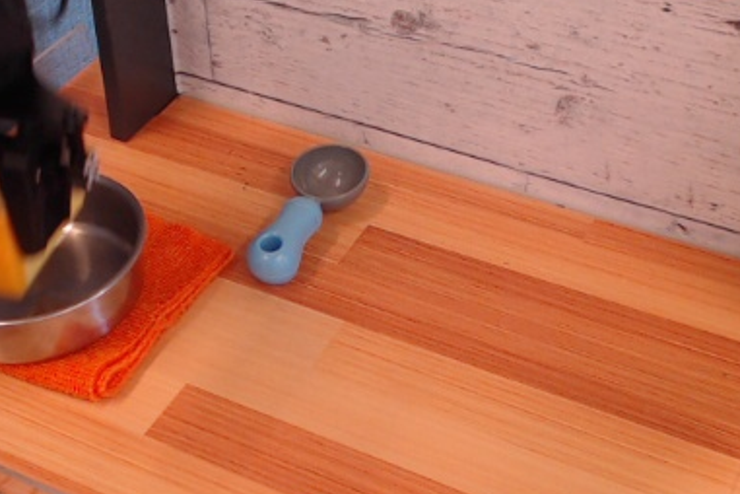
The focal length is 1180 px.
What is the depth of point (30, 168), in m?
0.415
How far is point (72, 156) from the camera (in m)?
0.419
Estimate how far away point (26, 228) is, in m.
0.438
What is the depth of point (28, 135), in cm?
41.7
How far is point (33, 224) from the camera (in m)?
0.435
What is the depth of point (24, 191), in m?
0.423
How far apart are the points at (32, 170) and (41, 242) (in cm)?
3.6
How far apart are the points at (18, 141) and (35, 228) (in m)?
0.034
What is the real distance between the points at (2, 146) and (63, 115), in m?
0.032
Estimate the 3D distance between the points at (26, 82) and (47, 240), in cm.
6.4
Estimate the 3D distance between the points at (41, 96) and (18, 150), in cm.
2.1
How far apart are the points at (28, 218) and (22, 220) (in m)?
0.003
